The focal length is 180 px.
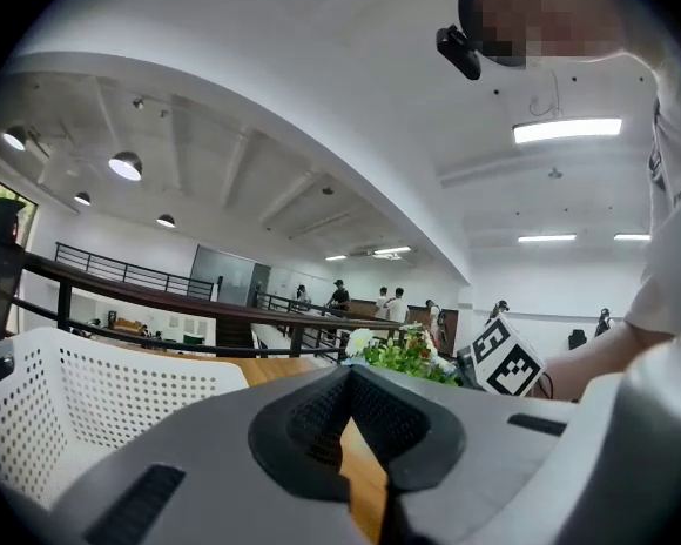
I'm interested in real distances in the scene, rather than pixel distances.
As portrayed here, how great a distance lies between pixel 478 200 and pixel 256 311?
404.2 centimetres

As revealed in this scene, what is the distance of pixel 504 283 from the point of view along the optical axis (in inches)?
145.09

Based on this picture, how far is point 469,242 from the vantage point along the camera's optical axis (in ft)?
13.943

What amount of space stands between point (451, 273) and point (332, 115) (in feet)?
11.764

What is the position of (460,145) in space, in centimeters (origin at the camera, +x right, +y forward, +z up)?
(177.4, 202.2, 194.1)

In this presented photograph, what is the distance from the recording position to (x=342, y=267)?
6979mm

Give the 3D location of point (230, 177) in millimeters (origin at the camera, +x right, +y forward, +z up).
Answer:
(-2703, 3736, 2340)

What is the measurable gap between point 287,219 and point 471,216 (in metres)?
5.084

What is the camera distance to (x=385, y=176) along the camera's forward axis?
161.3 cm

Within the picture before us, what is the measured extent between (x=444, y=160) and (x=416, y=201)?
1.243m

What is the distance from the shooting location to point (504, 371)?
0.420 ft

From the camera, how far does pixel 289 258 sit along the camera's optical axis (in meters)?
6.462

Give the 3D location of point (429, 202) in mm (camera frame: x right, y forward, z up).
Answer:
(1303, 2373, 1050)

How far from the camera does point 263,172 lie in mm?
3615

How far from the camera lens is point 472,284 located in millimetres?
4175

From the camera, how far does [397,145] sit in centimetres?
188.4

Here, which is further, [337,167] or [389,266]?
[389,266]

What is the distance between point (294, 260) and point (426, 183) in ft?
17.062

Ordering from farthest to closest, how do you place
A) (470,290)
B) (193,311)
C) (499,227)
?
(470,290)
(499,227)
(193,311)

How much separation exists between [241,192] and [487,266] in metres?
7.187

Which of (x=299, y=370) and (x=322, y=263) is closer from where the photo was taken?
(x=299, y=370)

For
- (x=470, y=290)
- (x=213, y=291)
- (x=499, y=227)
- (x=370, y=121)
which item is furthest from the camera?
(x=213, y=291)

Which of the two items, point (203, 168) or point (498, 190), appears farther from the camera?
point (203, 168)
